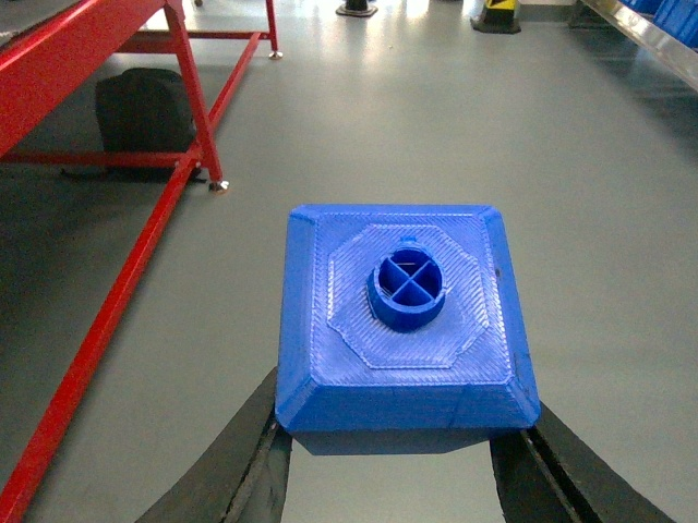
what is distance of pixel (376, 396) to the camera Maybe 7.1cm.
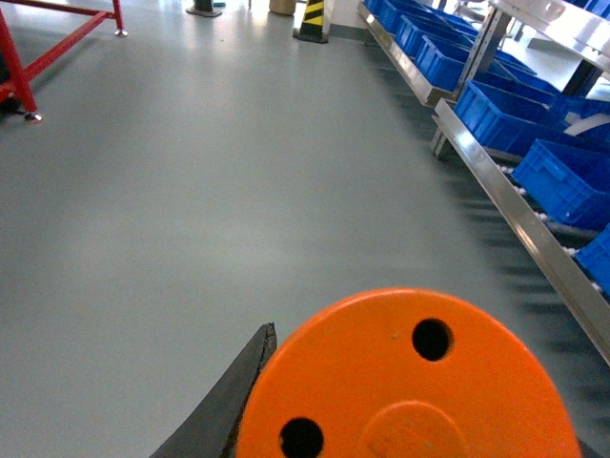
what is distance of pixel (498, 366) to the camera Maybe 7.0cm.
